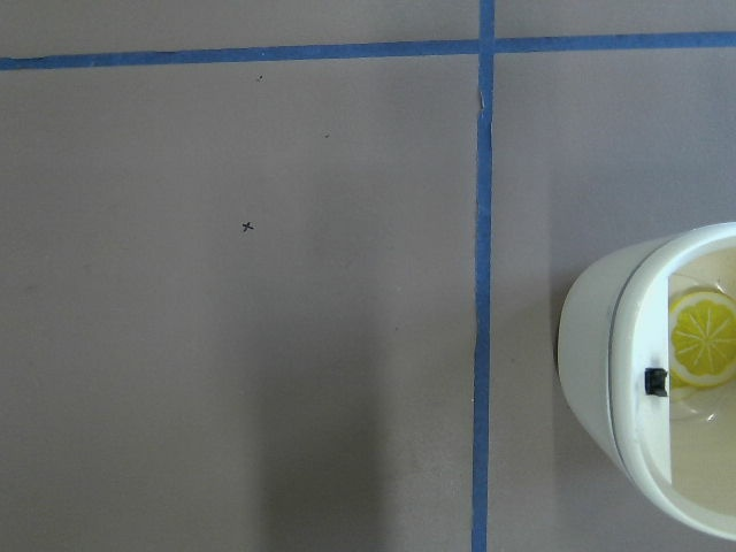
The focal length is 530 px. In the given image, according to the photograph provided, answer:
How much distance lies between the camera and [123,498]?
1.265 feet

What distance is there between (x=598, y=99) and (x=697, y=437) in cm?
22.9

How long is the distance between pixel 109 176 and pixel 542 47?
0.320m

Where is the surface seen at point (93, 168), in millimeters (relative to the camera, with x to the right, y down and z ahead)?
(-204, -78, 393)

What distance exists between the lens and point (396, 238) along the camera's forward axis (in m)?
0.367

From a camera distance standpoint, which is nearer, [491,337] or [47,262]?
[491,337]

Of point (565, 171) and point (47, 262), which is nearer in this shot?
point (565, 171)

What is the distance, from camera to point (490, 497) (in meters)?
0.359

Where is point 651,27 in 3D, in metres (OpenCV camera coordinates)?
(0.188, -0.165, 0.353)

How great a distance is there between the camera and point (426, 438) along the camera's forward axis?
36.3 cm

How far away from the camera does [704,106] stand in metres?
0.349

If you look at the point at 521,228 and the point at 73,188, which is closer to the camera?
the point at 521,228

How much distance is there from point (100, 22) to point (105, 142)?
0.090 meters

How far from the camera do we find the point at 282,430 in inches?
14.72

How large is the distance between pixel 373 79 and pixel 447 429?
0.247m

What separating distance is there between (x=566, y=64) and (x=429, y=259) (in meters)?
0.160

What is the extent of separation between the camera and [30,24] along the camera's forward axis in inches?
15.78

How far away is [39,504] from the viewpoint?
39.3 cm

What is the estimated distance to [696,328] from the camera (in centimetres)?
33.7

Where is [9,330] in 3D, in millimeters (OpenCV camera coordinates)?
(-270, 42, 398)
